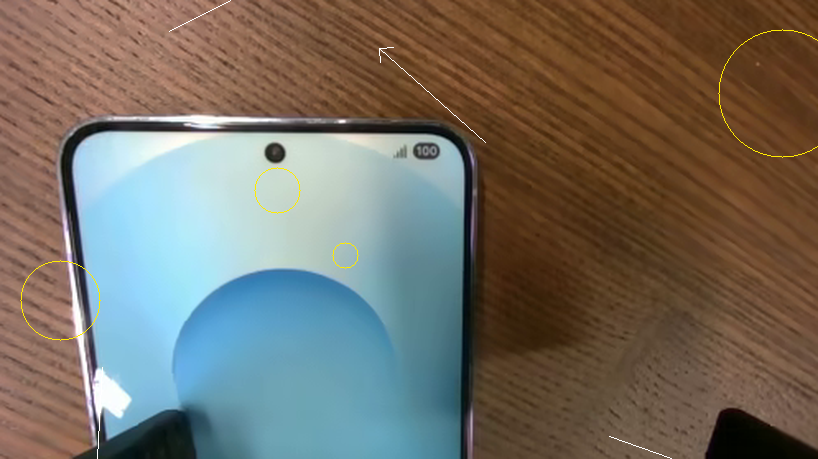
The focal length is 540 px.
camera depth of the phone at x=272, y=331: 3.8 inches
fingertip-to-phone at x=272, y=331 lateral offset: left 1.3 inches
